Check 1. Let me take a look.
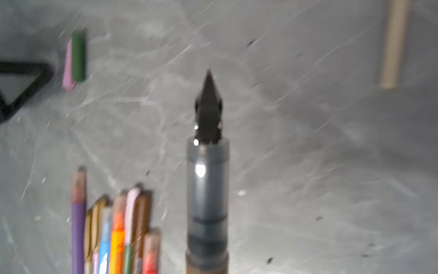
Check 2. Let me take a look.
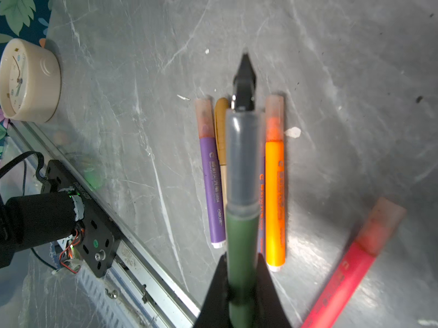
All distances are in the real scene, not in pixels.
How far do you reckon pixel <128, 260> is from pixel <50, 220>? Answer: Roughly 10.8 cm.
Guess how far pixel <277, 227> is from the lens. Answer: Roughly 14.3 cm.
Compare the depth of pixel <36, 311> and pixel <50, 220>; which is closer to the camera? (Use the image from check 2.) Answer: Pixel <50, 220>.
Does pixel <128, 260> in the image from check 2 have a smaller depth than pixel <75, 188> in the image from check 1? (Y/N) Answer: Y.
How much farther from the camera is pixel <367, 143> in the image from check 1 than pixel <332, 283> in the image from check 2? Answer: 7.7 cm.
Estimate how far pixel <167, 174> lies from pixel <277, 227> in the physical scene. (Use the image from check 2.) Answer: Roughly 13.7 cm.
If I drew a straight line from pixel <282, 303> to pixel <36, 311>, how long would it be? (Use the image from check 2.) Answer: Roughly 45.0 cm.
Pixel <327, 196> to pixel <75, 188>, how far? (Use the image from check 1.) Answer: Roughly 28.4 cm.
